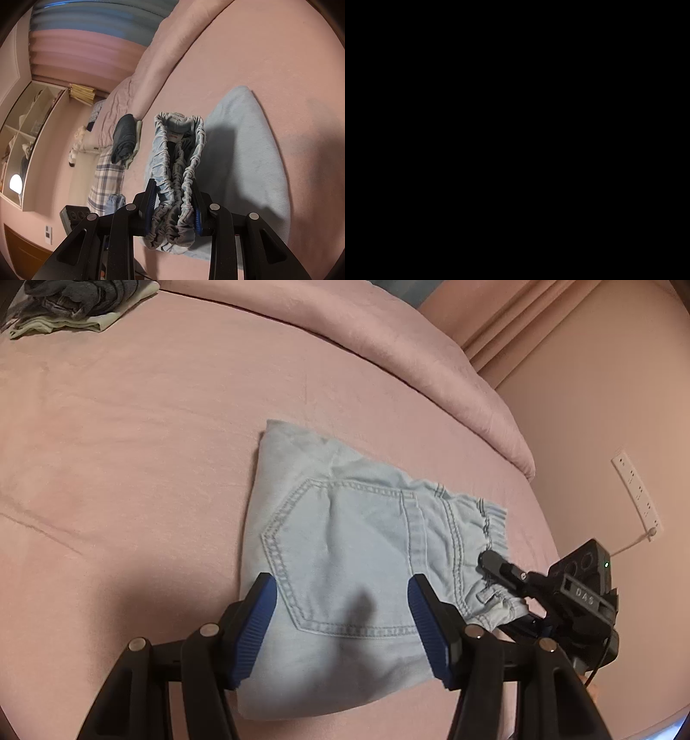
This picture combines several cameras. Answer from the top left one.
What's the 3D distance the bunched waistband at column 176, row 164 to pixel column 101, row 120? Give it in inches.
44.2 in
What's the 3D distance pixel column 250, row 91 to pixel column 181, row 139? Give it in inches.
4.0 in
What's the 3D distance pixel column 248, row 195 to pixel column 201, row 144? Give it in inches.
2.6 in
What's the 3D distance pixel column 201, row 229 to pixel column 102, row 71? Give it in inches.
64.2 in
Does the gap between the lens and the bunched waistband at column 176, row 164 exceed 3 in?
yes
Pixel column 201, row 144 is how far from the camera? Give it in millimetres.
111 mm
